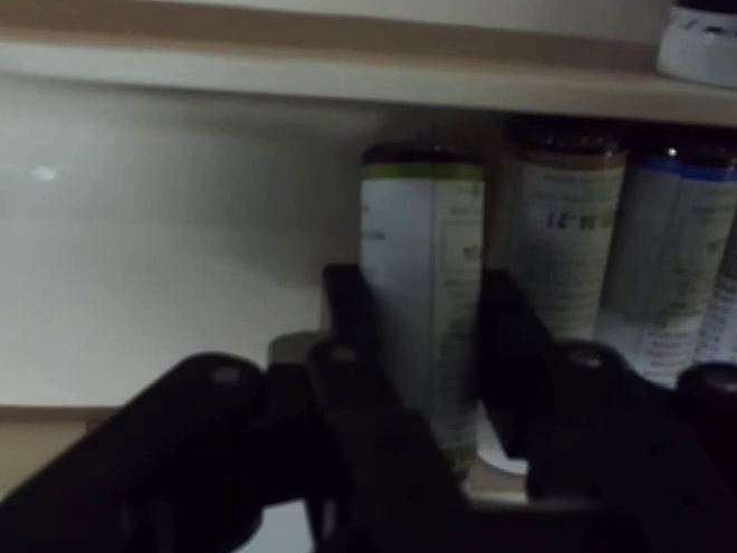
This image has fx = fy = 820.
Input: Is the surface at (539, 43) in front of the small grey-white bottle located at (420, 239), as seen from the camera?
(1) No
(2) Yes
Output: 1
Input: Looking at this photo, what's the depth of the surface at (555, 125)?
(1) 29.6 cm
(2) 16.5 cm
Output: 2
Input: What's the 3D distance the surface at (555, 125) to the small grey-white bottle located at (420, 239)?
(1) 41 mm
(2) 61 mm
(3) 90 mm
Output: 1
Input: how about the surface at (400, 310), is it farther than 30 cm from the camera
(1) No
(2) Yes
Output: 1
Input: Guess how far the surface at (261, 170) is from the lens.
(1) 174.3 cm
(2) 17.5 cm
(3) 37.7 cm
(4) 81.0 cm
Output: 2
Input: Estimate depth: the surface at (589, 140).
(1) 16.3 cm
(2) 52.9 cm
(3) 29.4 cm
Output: 1
